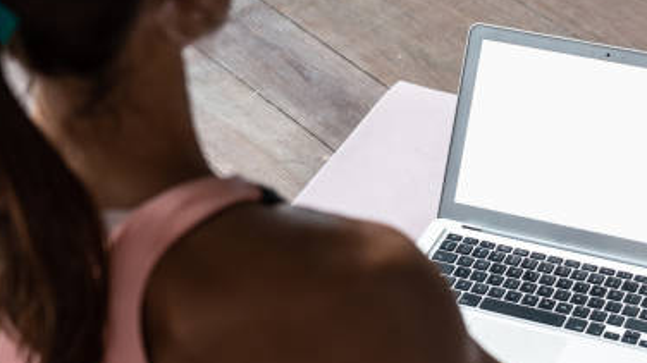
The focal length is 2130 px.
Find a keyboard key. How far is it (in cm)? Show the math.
Location: (523, 312)
Opposite edges: (482, 303), (565, 320)
Size in the image = sqrt((565 - 482)^2 + (320 - 303)^2) = 85 px
Actual size: about 8.9 cm
Distance = focal length * actual size / size in the image = 2130 * 8.9 / 85 = 223.0 cm
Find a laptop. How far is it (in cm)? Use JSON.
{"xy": [587, 210], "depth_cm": 229.9}
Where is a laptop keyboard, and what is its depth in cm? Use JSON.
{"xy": [558, 291], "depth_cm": 225.4}
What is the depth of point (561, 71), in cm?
231.7
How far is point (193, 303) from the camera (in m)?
1.55
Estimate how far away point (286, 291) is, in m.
1.54
